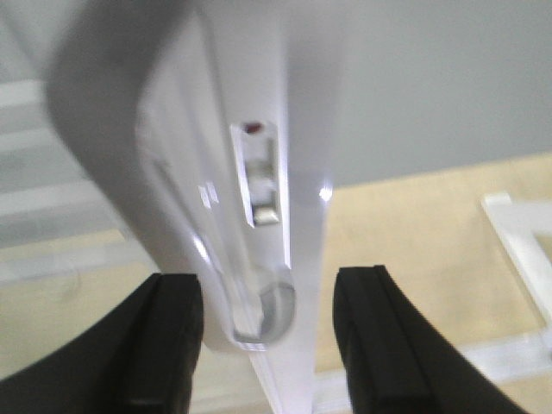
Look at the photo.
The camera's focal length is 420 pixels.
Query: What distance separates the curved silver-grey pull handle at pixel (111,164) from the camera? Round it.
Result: 4 inches.
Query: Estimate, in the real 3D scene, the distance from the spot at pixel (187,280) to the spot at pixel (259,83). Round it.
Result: 2 inches.
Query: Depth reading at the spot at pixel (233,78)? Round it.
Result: 4 inches.
